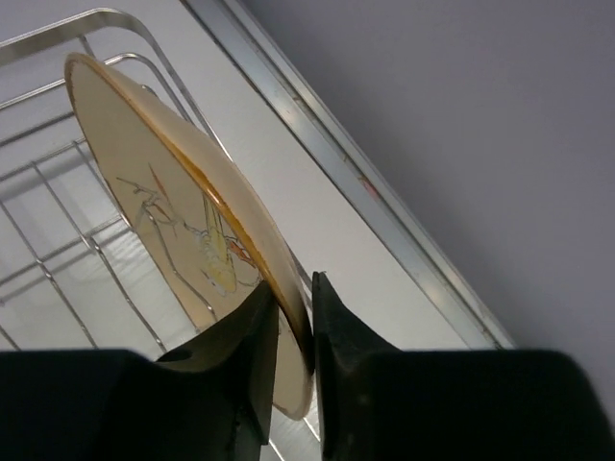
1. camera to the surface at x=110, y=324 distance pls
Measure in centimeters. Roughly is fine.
28 centimeters
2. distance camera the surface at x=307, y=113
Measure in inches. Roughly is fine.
14 inches
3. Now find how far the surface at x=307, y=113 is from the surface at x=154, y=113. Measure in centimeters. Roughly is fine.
25 centimeters
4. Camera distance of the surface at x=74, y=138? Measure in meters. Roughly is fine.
0.29 meters
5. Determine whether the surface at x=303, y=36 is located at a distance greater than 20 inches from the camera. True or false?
false
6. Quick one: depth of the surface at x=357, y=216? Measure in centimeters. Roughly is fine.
35 centimeters
